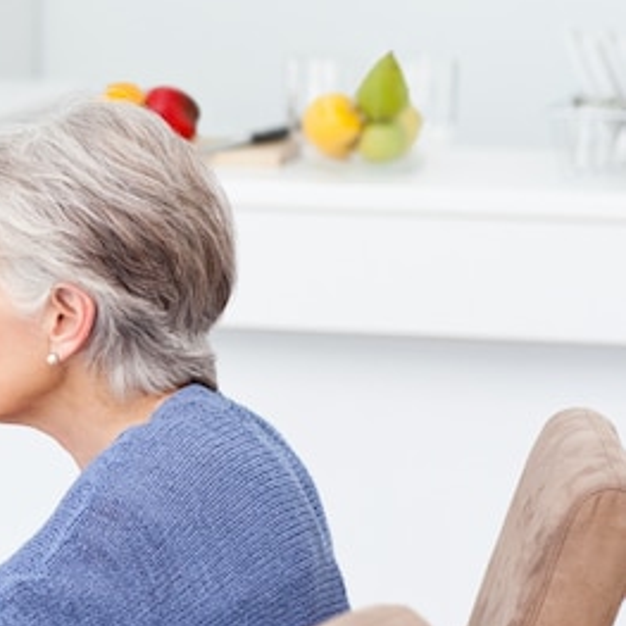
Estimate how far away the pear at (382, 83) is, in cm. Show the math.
Edge pixels: (386, 53), (386, 121)
Real span ≈ 7.6 cm
Apparent span = 121 - 53 = 68 px
Focal length ≈ 4360 px
Distance = focal length × real span / apparent span = 4360 × 7.6 / 68 = 487.3 cm
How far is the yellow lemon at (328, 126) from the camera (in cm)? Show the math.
Edge pixels: (332, 92), (333, 159)
Real span ≈ 7.5 cm
Apparent span = √((333 - 332)² + (159 - 92)²) = 67 px
Distance = focal length × real span / apparent span = 4360 × 7.5 / 67 = 488.1 cm
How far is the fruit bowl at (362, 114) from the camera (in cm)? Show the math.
Edge pixels: (289, 107), (455, 107)
Real span ≈ 18.6 cm
Apparent span = 455 - 289 = 166 px
Distance = focal length × real span / apparent span = 4360 × 18.6 / 166 = 488.5 cm
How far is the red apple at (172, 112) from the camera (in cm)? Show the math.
Edge pixels: (146, 92), (197, 135)
Real span ≈ 7.7 cm
Apparent span = √((197 - 146)² + (135 - 92)²) = 67 px
Distance = focal length × real span / apparent span = 4360 × 7.7 / 67 = 501.1 cm
